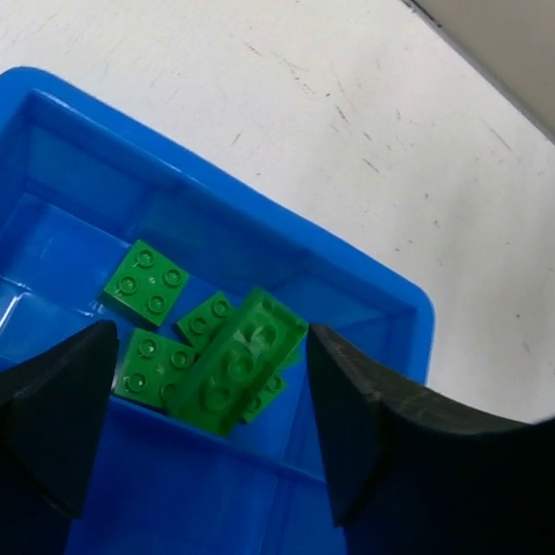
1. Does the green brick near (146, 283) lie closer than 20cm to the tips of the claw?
Yes
